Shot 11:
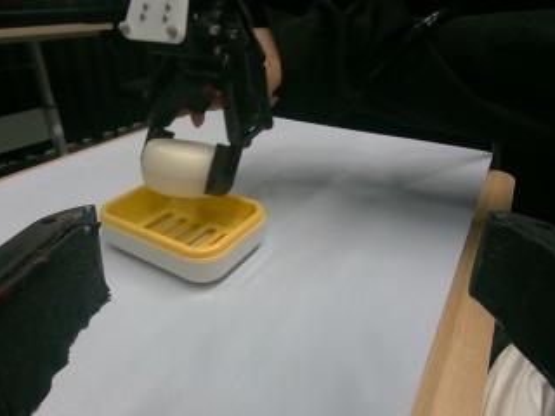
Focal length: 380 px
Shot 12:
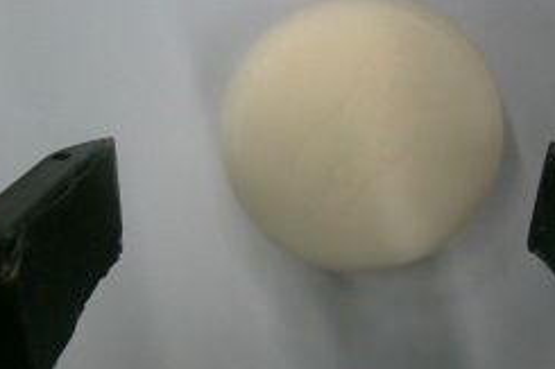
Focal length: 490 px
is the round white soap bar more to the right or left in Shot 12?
right

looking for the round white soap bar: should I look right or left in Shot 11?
left

